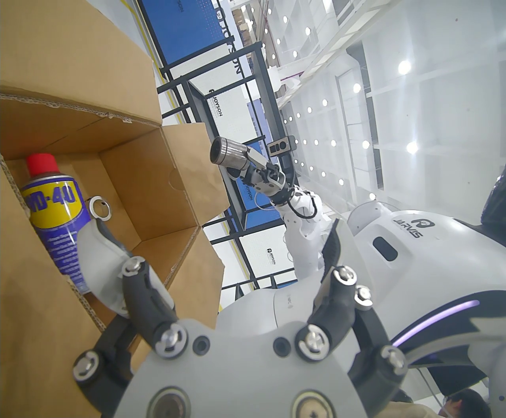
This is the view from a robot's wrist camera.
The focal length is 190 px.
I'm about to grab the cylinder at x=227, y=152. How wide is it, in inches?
2.1 inches
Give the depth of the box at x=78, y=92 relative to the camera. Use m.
0.178 meters
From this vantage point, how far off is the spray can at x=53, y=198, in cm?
21.3 centimeters
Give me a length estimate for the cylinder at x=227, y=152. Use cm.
7.8 centimeters
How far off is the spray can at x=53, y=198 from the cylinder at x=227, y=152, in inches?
10.4 inches
